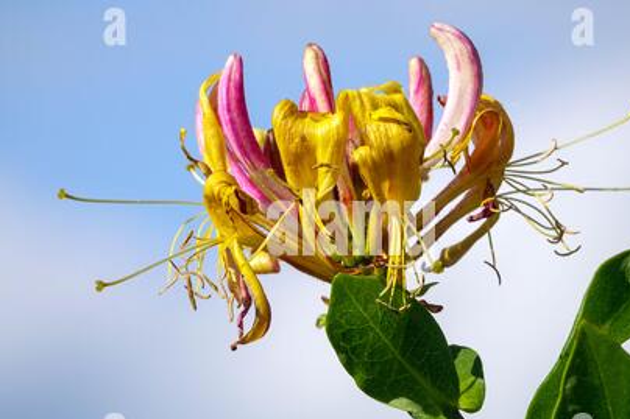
Measure how far the curled yellow petal at (x=385, y=140) and the stamen at (x=123, y=201) are from each other. In metres, please. Tell me briefly.
Answer:
I get 0.063m.
the depth at the stamen at (x=123, y=201) in metres? Tell me briefly.
Answer:
The camera is 0.344m from the stamen at (x=123, y=201).
Depth of the curled yellow petal at (x=385, y=140) from the viewer in metres? Tell me briefly.
Answer:
0.308m.
Depth to point (x=289, y=128), please. In metres, please. Tell me briefly.
Answer:
Point (x=289, y=128) sits about 0.312m away.
Guess how far point (x=435, y=413) is from the lens. In metres, please. Tell me briefly.
Answer:
Maybe 0.303m.
Checking: how far is point (x=265, y=200) from my camera right now in metres? Tell me briefly.
Answer:
The depth is 0.328m.
